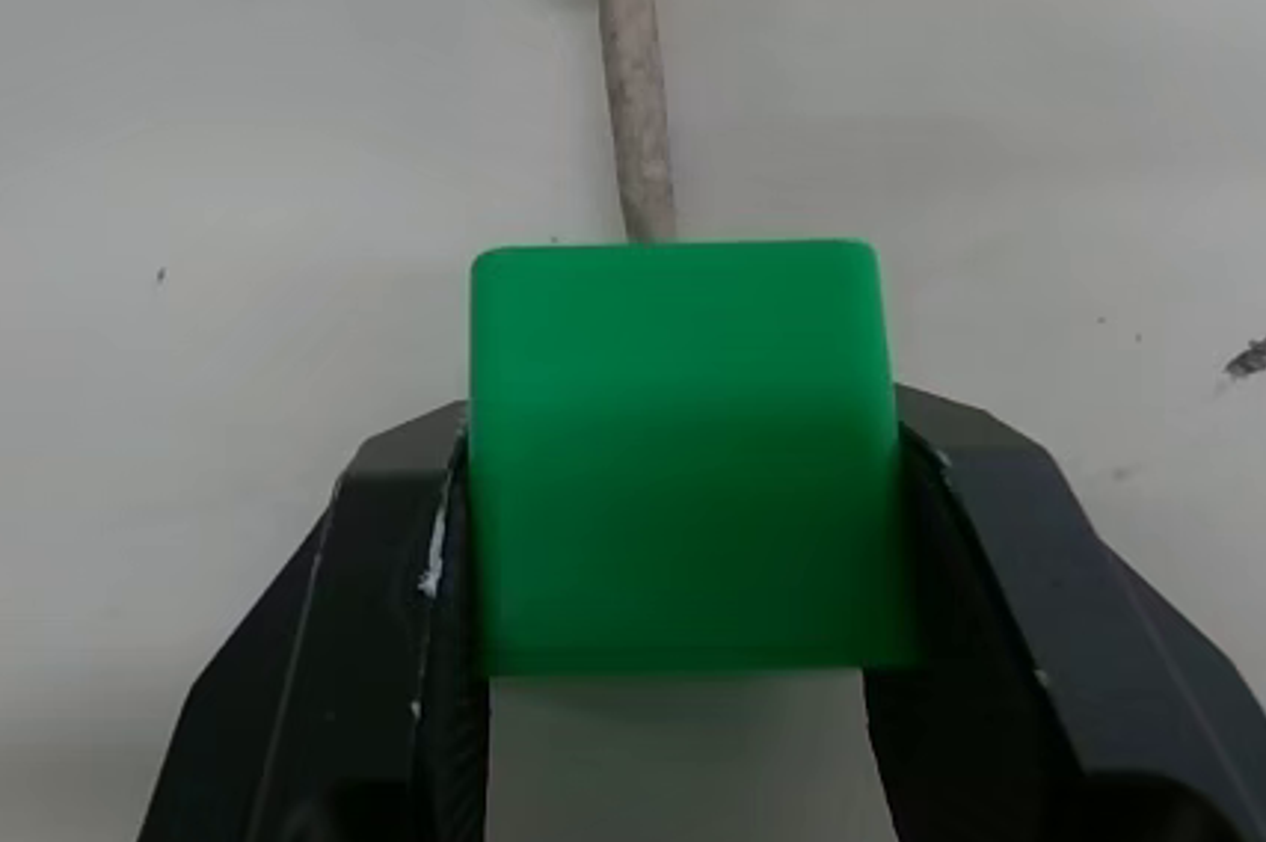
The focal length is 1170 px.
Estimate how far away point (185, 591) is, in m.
0.091
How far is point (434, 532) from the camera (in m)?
0.071
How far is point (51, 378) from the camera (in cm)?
9.7
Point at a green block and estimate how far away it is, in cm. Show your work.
Pixel: (683, 458)
Endpoints: (683, 245), (695, 675)
Size in the image = sqrt((695 - 683)^2 + (675 - 245)^2) = 430 px
Actual size ≈ 2.8 cm
Distance = focal length * actual size / size in the image = 1170 * 2.8 / 430 = 7.6 cm
